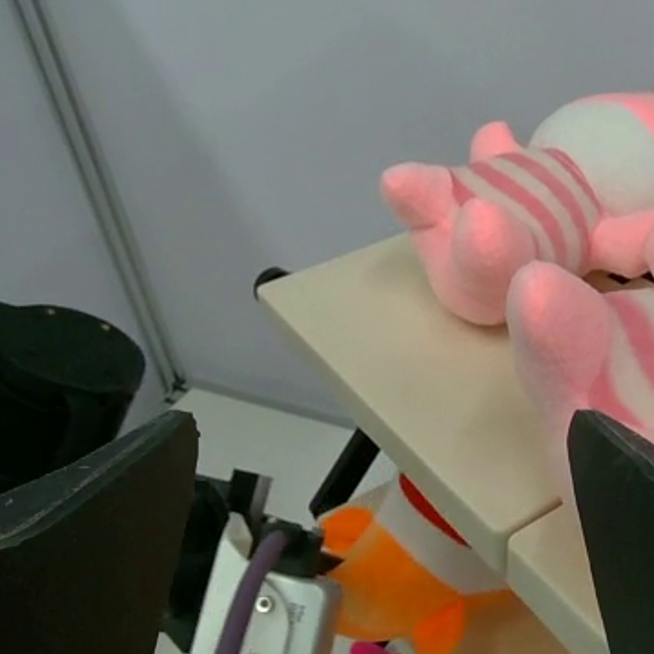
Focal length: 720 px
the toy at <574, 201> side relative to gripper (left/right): right
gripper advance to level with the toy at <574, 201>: 7.2 in
